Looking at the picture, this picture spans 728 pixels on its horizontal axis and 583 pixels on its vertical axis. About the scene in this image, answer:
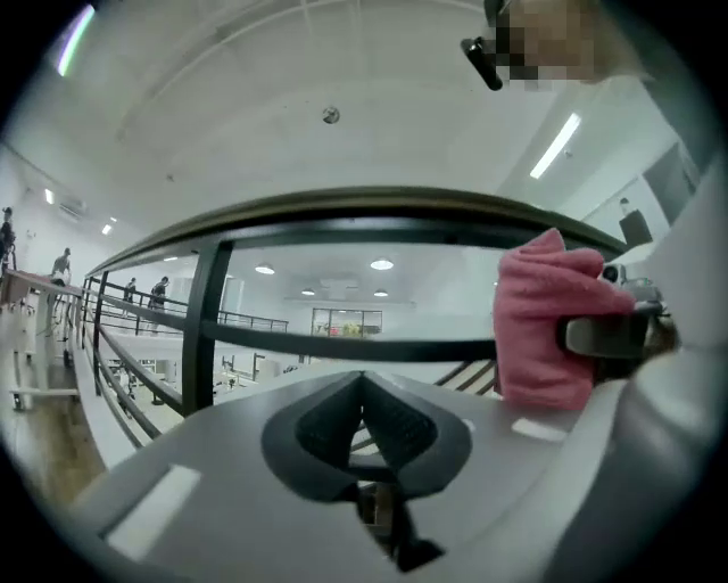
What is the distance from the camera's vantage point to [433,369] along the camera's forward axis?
1341mm

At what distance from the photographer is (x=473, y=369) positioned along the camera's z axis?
1281 mm

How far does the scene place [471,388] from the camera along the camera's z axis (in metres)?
1.231

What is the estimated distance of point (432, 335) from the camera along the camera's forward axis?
1425 mm

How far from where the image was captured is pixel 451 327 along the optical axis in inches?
55.89

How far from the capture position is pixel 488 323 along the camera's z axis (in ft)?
4.492

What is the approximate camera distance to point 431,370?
1342 millimetres
